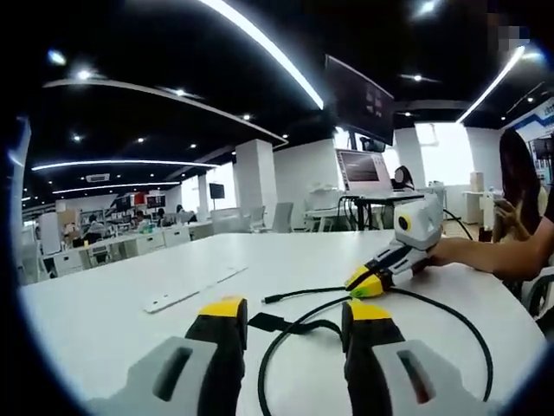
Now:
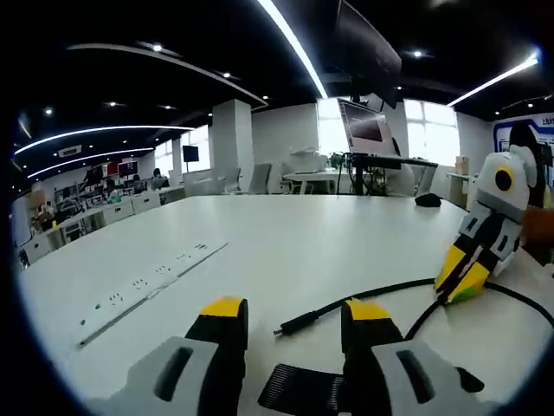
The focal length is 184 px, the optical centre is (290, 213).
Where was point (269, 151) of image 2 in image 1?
[292, 188]
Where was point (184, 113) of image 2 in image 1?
[209, 151]
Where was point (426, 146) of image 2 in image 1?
[441, 168]
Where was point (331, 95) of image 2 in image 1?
[346, 130]
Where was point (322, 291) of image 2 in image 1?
[292, 289]
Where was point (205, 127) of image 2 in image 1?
[229, 165]
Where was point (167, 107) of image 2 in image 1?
[192, 146]
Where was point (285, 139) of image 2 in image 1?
[306, 176]
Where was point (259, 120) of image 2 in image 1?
[280, 158]
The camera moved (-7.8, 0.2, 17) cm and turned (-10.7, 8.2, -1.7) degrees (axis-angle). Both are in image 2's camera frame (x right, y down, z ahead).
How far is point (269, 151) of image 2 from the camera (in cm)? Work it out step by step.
Same point in image 1: (292, 188)
Lens distortion: small
Corrected for the turn = (292, 188) rotated by (10.7, -8.2, 1.7) degrees = (266, 151)
Shift in x = 266 - 269 = -3 px, too small to triangulate
Depth ≈ 484.6 cm
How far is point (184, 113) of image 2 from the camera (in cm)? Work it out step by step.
Same point in image 1: (209, 151)
Lens distortion: too large to triangulate
Depth ≈ 387.0 cm
